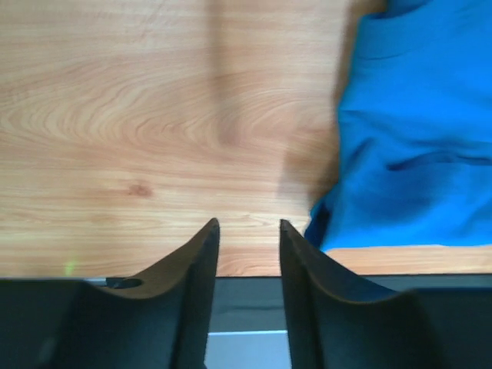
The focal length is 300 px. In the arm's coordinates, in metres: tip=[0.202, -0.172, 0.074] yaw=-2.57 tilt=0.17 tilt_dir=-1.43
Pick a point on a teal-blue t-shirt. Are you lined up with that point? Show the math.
Teal-blue t-shirt: at (413, 186)
Spot straight below the gripper: (242, 153)
Offset right in the picture ~ 0.110 m
Offset up in the picture ~ -0.012 m
Picture right, in the arm's axes = (cos(yaw), sin(yaw)) = (cos(-2.57), sin(-2.57)) = (-0.841, -0.541)
Picture up, in the arm's axes = (-sin(yaw), cos(yaw)) = (0.541, -0.841)
Move = offset right * picture right + offset up * picture up = 0.110 * (-0.841, -0.541) + (-0.012) * (0.541, -0.841) = (-0.099, -0.049) m
Goal = tip + move = (0.202, -0.172) + (-0.099, -0.049) = (0.103, -0.221) m
Length of the move = sqrt((-0.099)**2 + (-0.049)**2) = 0.110 m
Lined up (within 0.02 m)? 0.110 >= 0.02, so no
